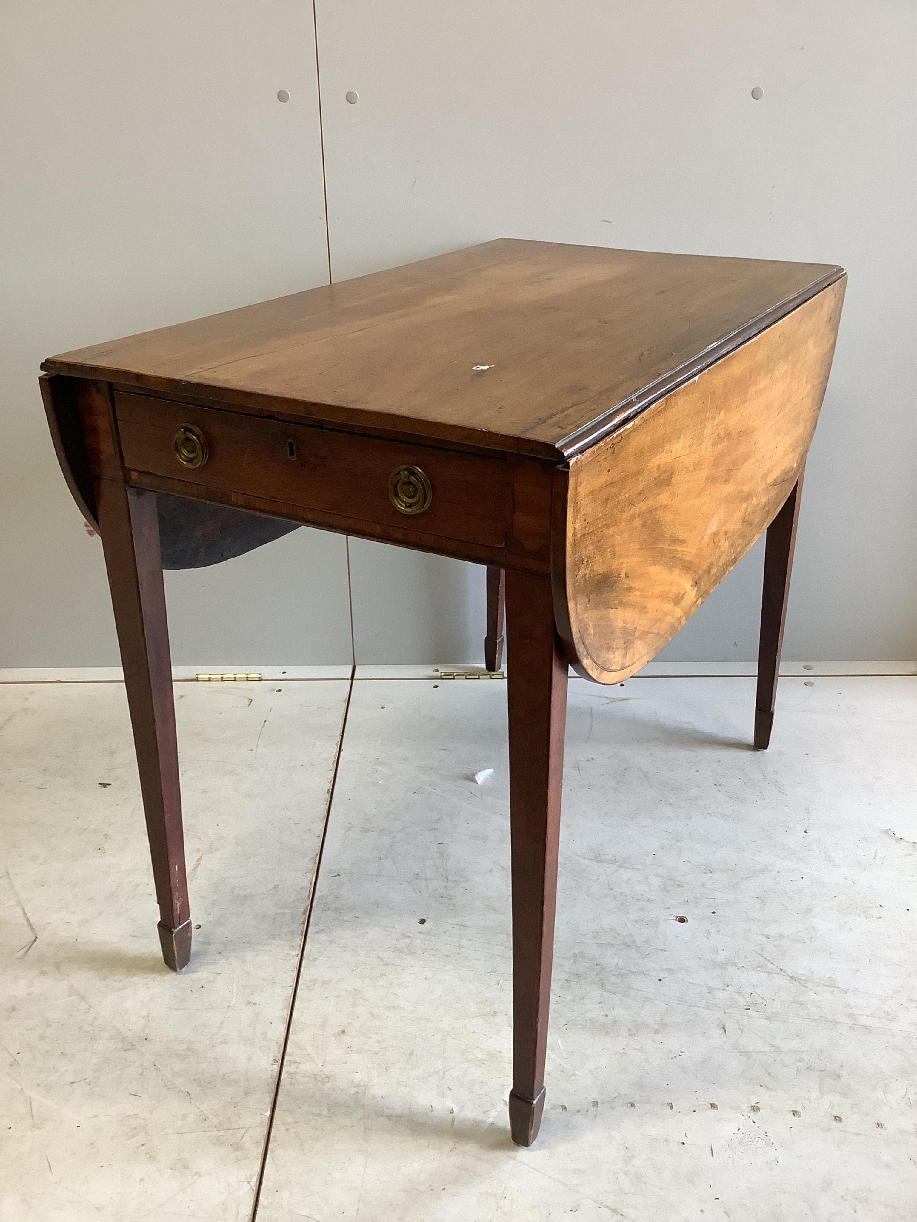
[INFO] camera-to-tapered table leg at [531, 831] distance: 6.3 ft
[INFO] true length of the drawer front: 1.5 ft
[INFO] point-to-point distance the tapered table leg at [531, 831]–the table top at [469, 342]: 2.0 ft
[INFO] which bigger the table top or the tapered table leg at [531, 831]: the table top
